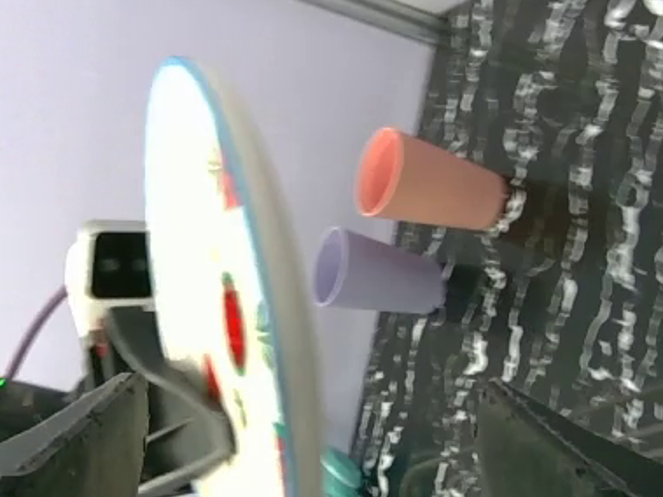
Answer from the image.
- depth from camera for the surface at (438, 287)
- Roughly 75.5 cm.
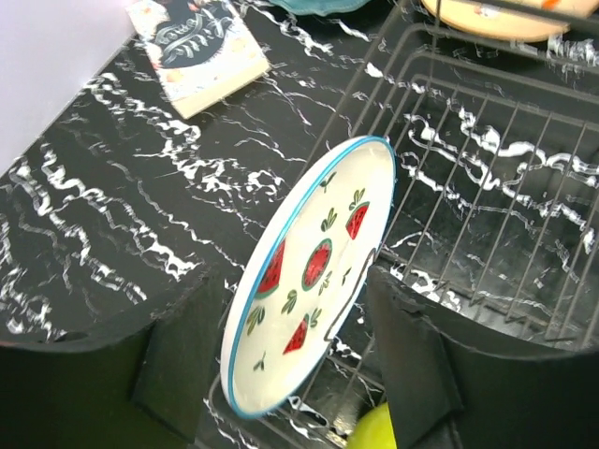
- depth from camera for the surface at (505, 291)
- Roughly 33.1 cm.
